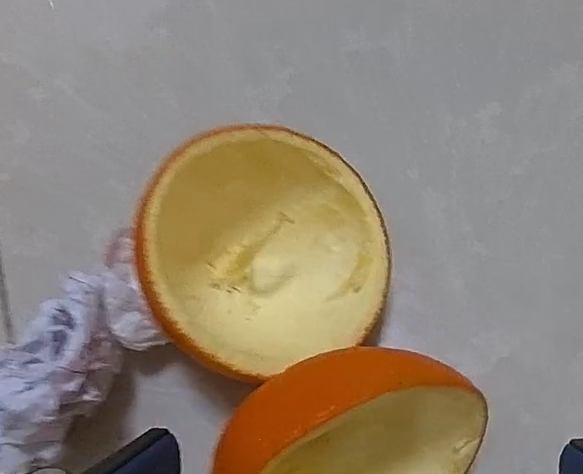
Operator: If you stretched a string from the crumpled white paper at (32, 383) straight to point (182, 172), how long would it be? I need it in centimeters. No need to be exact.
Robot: ~8 cm
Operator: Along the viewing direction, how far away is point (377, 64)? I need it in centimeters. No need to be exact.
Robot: ~25 cm
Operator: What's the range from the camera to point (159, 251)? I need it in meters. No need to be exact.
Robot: ~0.16 m
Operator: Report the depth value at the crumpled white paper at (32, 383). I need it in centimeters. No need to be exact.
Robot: ~18 cm
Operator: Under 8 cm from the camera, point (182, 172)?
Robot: no
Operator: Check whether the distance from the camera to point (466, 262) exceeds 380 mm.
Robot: no
